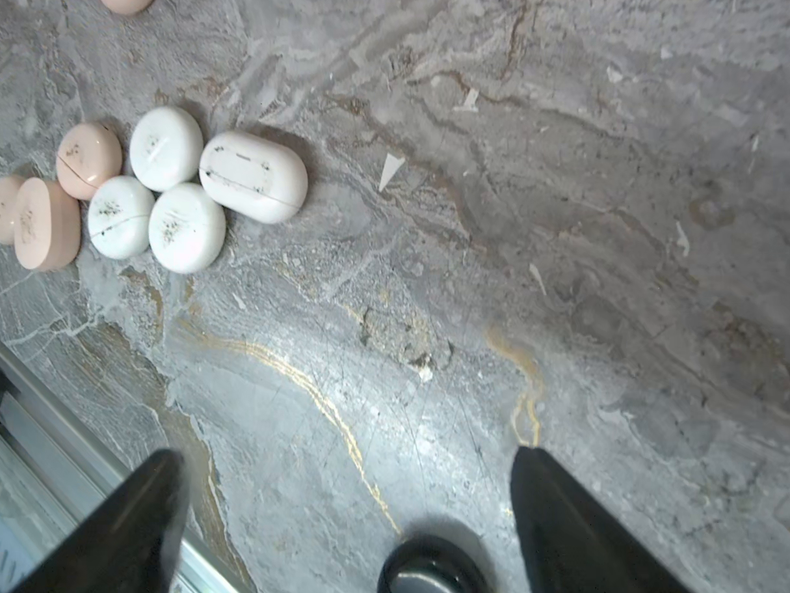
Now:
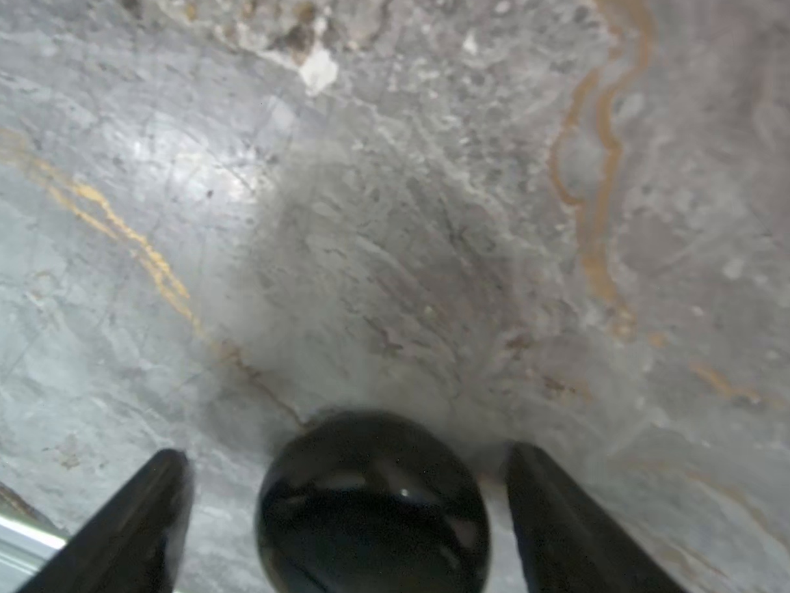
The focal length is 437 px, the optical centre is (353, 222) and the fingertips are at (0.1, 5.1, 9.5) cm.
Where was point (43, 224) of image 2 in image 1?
[308, 414]
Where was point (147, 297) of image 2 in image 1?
[343, 456]
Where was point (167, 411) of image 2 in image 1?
[339, 522]
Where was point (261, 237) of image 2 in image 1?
[397, 436]
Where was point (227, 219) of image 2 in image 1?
[384, 425]
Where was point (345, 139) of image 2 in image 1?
[434, 401]
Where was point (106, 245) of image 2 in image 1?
[331, 427]
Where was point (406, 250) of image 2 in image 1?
[457, 453]
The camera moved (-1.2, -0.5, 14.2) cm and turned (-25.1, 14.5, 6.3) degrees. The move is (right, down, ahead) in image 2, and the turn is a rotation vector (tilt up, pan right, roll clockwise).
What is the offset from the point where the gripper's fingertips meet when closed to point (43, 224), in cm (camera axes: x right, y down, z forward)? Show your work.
Same point in image 1: (308, 414)
Lens distortion: small
Without the rotation = (308, 414) rotated by (25.1, -14.5, -6.3) degrees = (210, 225)
Shift in x = 210 - 43 = 167 px
Pixels from centre = 210 - 353 = -143 px
Depth = (focal length * move right - pixels from centre * move ahead) / shift = (437 * (-1.2) - (-143) * 14.2) / 167 = (-524.4 - (-2030.6)) / 167 = 1506.2 / 167 = 9.0 cm
Right of the camera = (x - centre x) * depth / focal length = (43 - 353) * 9.0 / 437 = -6.4 cm
Down from the camera = (y - centre y) * depth / focal length = (224 - 222) * 9.0 / 437 = 0.0 cm
From the fingertips = (right, down, depth) - fingertips = (-6.4, 0.0, 9.0) - (0.1, 5.1, 9.5) = (-6.5, -5.1, -0.5) cm
Between the fingers? no
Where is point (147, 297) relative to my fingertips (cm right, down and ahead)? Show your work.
Same point in image 1: (343, 456)
Lens distortion: small
Without the rotation = (343, 456) rotated by (25.1, -14.5, -6.3) degrees = (250, 254)
Shift in x = 250 - 147 = 103 px
Pixels from centre = 250 - 353 = -103 px
Depth = (focal length * move right - pixels from centre * move ahead) / shift = (437 * (-1.2) - (-103) * 14.2) / 103 = (-524.4 - (-1462.6)) / 103 = 938.2 / 103 = 9.1 cm
Right of the camera = (x - centre x) * depth / focal length = (147 - 353) * 9.1 / 437 = -4.3 cm
Down from the camera = (y - centre y) * depth / focal length = (297 - 222) * 9.1 / 437 = 1.6 cm
From the fingertips = (right, down, depth) - fingertips = (-4.3, 1.6, 9.1) - (0.1, 5.1, 9.5) = (-4.4, -3.5, -0.4) cm
Between the fingers? no
